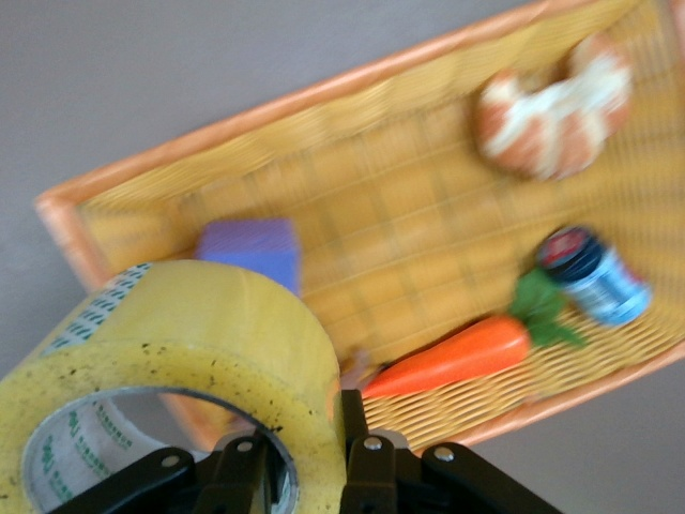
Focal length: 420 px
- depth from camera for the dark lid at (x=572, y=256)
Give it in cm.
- It's about 31.2 centimeters away.
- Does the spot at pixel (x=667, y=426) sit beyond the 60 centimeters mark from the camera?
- No.
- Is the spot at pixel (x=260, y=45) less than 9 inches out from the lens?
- No.
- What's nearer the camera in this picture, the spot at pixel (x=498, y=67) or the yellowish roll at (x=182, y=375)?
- The yellowish roll at (x=182, y=375) is the nearer one.
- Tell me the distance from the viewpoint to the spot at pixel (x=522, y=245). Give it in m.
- 0.347 meters.
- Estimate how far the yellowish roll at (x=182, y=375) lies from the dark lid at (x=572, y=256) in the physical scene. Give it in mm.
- Close to 298 millimeters.
